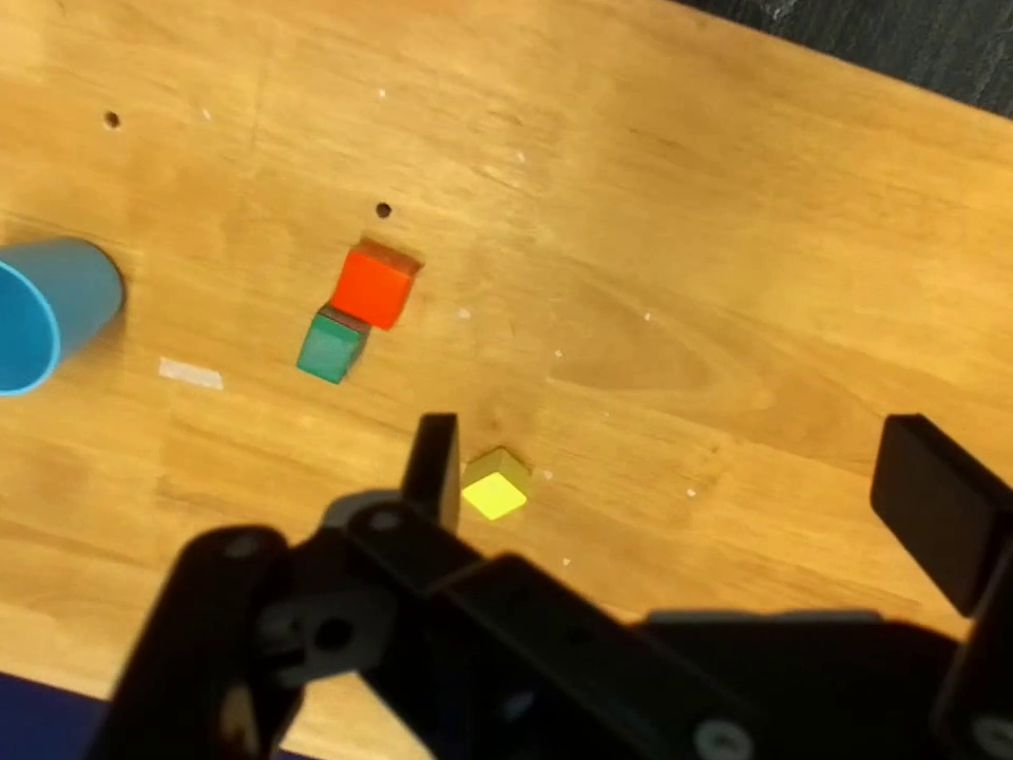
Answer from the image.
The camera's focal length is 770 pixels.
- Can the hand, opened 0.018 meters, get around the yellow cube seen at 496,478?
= nope
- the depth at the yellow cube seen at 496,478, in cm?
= 48.3
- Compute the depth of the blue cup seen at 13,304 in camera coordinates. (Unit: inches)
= 18.5
